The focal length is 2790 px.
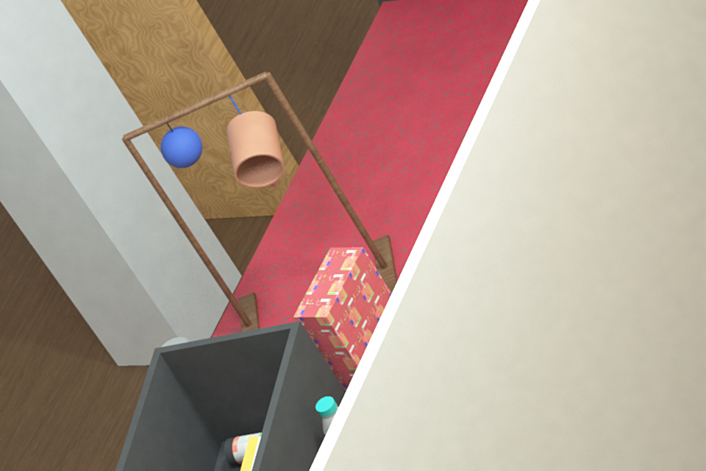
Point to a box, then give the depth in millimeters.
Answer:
(344, 309), 4334 millimeters

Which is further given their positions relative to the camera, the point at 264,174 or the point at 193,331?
the point at 193,331

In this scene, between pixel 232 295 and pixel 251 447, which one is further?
pixel 232 295

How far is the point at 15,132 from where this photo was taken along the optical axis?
5451mm

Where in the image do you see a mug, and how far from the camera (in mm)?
[255,149], 4358 mm

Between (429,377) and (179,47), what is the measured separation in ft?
6.295

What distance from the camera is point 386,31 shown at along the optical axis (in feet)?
16.871

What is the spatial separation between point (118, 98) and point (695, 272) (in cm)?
143.5

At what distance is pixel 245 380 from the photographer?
438.9 centimetres

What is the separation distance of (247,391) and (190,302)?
4.690 feet

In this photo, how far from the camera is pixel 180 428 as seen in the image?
173.01 inches

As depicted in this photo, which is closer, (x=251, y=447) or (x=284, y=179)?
(x=251, y=447)

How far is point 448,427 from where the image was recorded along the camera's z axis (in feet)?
13.277

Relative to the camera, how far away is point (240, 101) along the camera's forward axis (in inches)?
229.58

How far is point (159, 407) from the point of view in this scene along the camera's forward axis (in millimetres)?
4347

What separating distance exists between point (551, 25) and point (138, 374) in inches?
72.10

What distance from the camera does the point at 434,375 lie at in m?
4.021

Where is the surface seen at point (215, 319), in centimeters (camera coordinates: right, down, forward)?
(-29.1, 17.6, 589.0)

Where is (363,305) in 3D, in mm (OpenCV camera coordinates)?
(17, 110, 4377)
